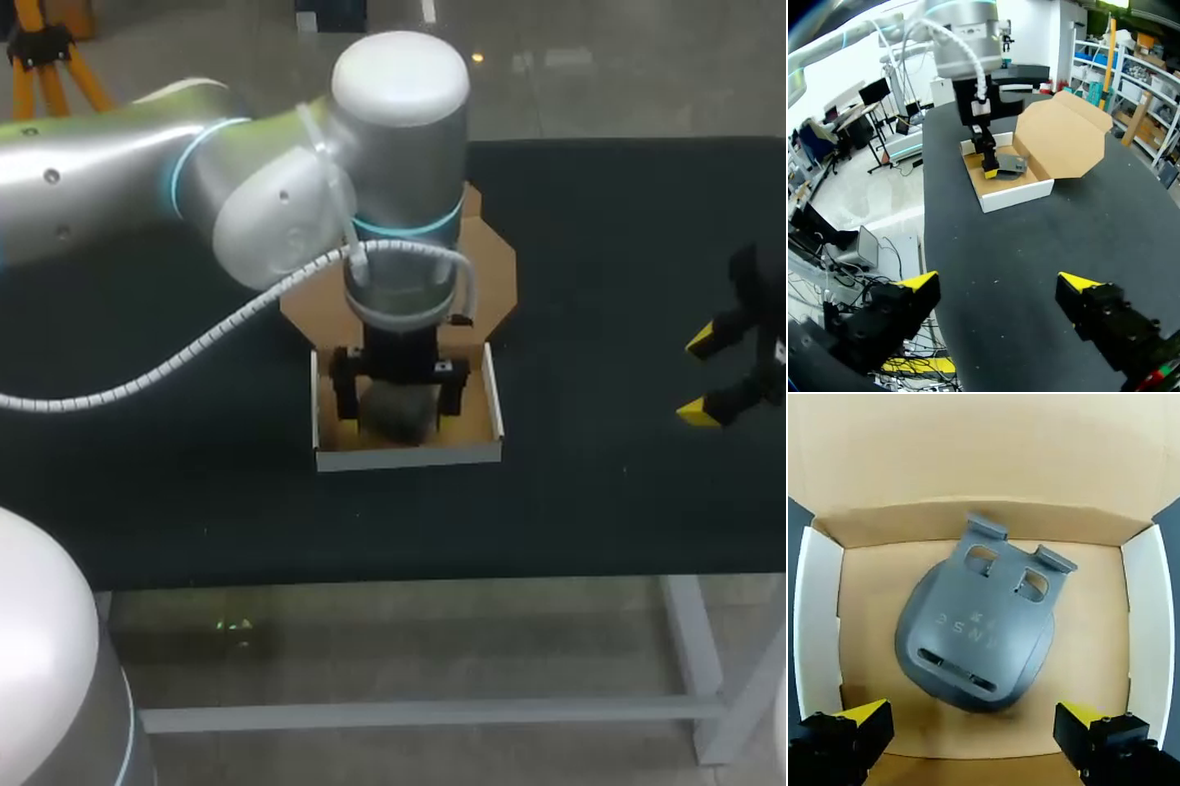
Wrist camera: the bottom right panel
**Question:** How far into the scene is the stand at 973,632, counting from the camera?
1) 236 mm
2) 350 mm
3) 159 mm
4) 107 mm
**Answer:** 4

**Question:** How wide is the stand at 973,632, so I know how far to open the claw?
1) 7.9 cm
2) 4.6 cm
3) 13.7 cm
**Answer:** 1

